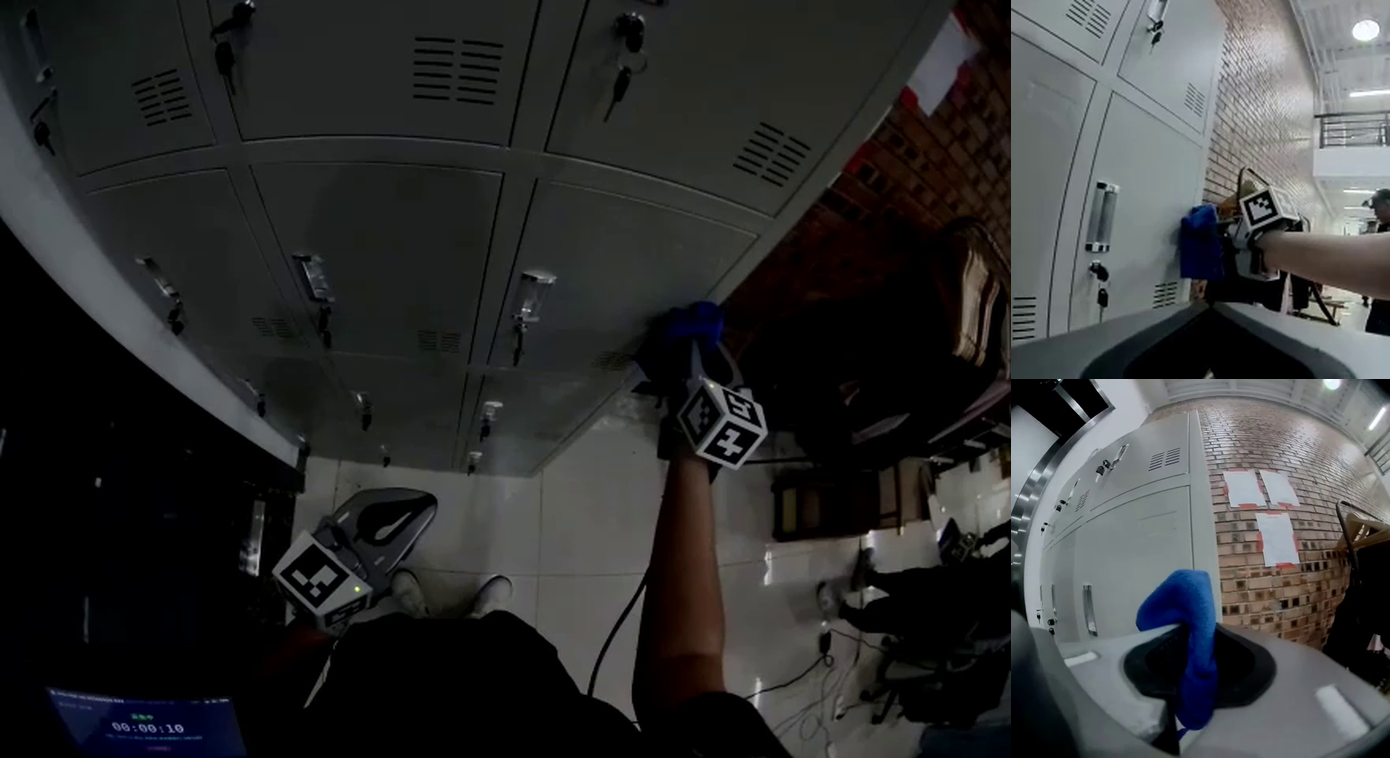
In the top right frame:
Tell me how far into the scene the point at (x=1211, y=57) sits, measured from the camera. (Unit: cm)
59.1
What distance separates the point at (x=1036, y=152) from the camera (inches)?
10.1
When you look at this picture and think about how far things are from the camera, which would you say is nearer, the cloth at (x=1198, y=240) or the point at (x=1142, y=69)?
point at (x=1142, y=69)
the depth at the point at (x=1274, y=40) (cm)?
256.2
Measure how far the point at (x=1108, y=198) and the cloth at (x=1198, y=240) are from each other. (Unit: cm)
21.5
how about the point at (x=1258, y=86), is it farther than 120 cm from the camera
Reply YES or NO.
YES.
